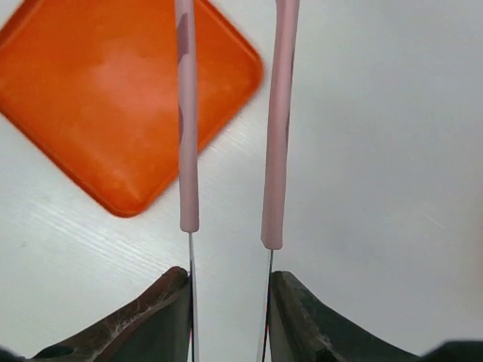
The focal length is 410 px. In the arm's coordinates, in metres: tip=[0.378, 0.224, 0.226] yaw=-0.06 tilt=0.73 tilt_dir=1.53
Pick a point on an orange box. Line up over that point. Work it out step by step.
Orange box: pixel (76, 68)
Spot straight below the gripper: (237, 210)
Offset right in the image ~ -0.135 m
Offset up in the image ~ 0.120 m
Image right, in the arm's axes = (cos(yaw), sin(yaw)) = (cos(-0.06), sin(-0.06)) = (0.998, -0.060)
Image up, in the arm's axes = (-sin(yaw), cos(yaw)) = (0.060, 0.998)
Move = offset right * image right + offset up * image up = -0.135 * (0.998, -0.060) + 0.120 * (0.060, 0.998) = (-0.128, 0.128) m
Goal = tip + move = (0.378, 0.224) + (-0.128, 0.128) = (0.250, 0.352) m
Distance to move = sqrt((-0.128)**2 + 0.128**2) = 0.181 m
Already lined up (within 0.02 m)? 0.181 >= 0.02, so no
